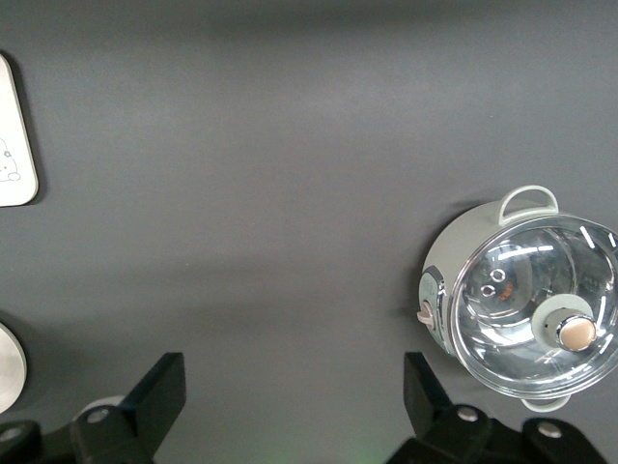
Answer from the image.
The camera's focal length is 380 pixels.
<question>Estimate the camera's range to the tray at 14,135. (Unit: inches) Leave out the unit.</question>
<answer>20.9</answer>
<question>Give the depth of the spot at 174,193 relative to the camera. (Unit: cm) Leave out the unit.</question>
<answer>55.2</answer>
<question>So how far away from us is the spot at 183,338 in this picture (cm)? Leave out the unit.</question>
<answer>60.2</answer>
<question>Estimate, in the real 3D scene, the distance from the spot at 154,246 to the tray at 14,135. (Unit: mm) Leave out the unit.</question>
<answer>250</answer>
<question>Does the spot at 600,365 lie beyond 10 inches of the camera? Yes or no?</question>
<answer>Yes.</answer>
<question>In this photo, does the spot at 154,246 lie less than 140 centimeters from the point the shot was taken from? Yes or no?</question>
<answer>Yes.</answer>
